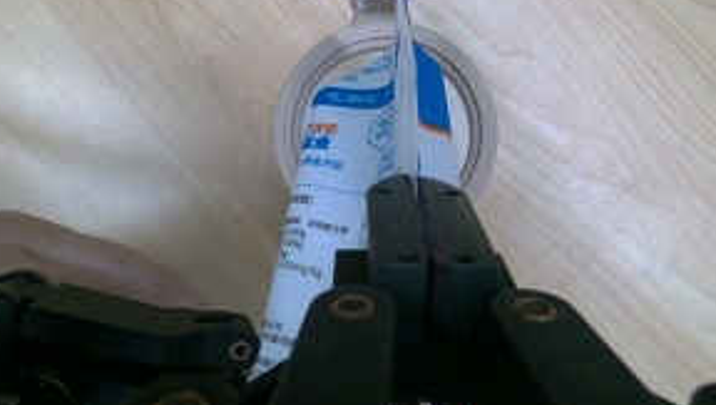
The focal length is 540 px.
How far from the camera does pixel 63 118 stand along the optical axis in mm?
278

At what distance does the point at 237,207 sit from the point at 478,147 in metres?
0.14

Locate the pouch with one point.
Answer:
(364, 140)

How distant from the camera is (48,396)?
0.12 metres

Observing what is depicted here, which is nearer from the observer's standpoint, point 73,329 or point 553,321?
point 553,321

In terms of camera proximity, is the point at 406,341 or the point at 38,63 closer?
the point at 406,341

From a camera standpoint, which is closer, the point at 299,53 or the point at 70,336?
the point at 70,336

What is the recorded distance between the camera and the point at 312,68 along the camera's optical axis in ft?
0.62

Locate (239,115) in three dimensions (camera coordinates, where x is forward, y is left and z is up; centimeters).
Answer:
(28.0, 6.1, 4.5)

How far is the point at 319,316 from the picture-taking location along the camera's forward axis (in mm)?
72

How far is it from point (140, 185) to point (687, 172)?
0.951 feet

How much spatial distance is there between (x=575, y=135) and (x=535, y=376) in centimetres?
25.1

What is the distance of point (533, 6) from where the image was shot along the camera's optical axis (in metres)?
0.28

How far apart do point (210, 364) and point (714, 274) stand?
0.911ft

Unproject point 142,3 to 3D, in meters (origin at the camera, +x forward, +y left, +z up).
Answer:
(0.278, 0.110, 0.102)

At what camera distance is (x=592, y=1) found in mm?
285

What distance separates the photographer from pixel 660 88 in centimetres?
28.7

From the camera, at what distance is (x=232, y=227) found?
28.1 centimetres
